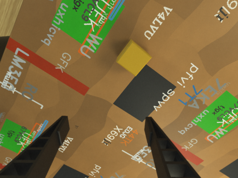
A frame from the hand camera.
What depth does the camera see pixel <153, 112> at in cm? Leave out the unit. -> 25.8
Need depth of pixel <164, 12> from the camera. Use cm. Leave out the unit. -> 19.4
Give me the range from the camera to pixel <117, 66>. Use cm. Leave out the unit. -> 22.6
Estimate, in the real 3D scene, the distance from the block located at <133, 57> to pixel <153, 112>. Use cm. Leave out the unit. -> 11.8
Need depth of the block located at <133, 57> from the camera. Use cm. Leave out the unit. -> 18.7
